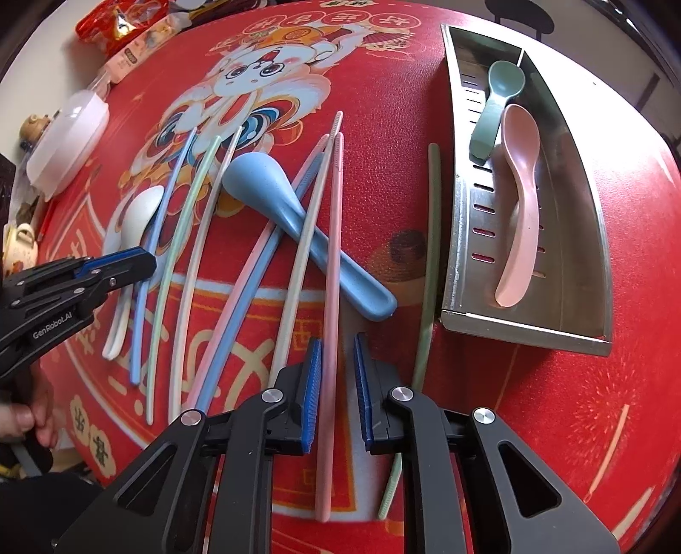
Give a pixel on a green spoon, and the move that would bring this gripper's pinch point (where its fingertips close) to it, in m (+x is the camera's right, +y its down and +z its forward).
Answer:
(496, 107), offset (0.115, -0.164, 0.002)

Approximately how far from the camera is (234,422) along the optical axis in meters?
0.064

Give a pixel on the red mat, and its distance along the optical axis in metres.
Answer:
[491, 401], 0.111 metres

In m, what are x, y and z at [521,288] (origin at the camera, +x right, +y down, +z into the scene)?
(0.095, 0.003, 0.110)

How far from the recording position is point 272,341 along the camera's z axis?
0.137m

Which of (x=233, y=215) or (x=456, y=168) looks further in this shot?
(x=233, y=215)

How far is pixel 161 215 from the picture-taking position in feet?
0.564

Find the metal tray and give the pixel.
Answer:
[570,273]

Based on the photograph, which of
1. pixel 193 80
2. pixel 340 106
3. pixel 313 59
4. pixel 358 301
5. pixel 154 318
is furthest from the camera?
pixel 193 80

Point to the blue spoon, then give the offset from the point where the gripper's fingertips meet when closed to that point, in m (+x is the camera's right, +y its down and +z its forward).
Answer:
[294,217], offset (-0.024, -0.073, 0.012)

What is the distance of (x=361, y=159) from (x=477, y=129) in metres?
0.084

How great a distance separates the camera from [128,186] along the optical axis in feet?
0.645

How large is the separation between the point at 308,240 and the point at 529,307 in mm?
130

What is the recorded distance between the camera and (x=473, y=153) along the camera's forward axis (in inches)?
5.66

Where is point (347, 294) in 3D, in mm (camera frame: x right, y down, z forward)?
(6, 5, 131)

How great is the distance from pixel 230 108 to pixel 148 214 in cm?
12.6

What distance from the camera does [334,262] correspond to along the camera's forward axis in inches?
5.21

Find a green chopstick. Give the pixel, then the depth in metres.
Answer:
(430, 251), 0.132 metres

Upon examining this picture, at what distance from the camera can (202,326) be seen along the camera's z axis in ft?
0.475

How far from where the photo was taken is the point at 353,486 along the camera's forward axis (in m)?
0.110

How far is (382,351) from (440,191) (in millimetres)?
96

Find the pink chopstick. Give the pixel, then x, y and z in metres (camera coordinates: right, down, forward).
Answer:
(332, 298), at (-0.002, 0.008, 0.129)

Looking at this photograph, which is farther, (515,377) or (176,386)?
(176,386)
